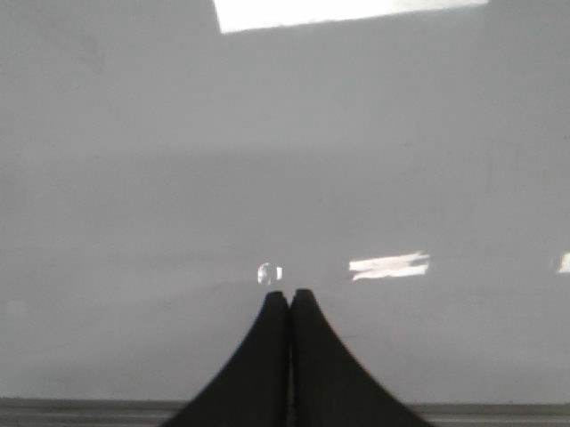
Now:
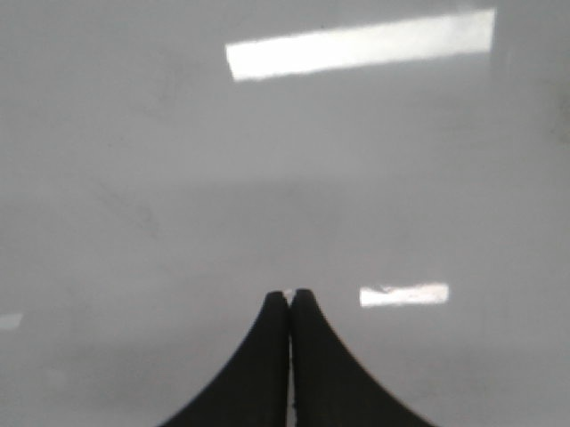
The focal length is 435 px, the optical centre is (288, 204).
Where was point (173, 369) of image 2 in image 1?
[120, 229]
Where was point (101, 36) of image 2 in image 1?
out of view
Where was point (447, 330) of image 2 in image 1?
[443, 183]
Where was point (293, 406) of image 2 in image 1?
on the gripper
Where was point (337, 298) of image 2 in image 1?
[315, 148]
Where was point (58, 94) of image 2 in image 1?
out of view
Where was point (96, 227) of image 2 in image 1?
[28, 62]
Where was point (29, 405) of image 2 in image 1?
out of view
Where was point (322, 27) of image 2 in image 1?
out of view
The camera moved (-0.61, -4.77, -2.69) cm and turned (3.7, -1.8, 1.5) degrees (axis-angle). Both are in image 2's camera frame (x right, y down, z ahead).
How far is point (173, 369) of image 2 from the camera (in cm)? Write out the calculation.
Match in image 1: (120, 229)
Lens distortion: small
Corrected for the turn = (120, 229) rotated by (-3.7, 1.8, -1.5) degrees = (136, 261)
Parallax in y = 261 − 369 = -108 px
Pixels from centre = 261 − 204 = 57 px
Depth = (focal length × move down − pixels from centre × move ahead) / parallax = (435 × (-4.77) − 57 × (-2.69)) / (-108) = (-2074.95 − (-153.33)) / (-108) = -1921.62 / (-108) = 17.8 cm
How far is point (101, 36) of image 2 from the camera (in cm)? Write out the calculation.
Match in image 1: out of view, so can't triangulate
Depth ≈ 19.7 cm
